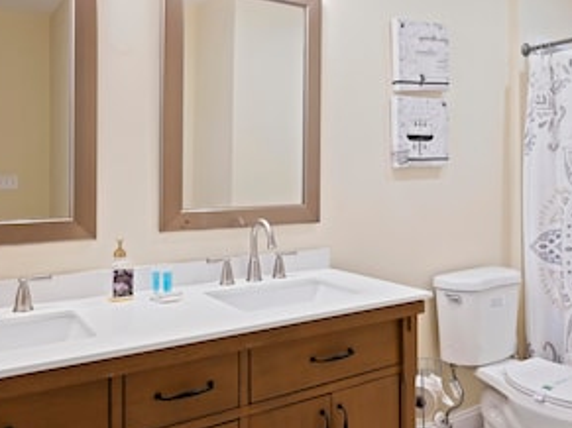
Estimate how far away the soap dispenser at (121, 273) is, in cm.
166.9
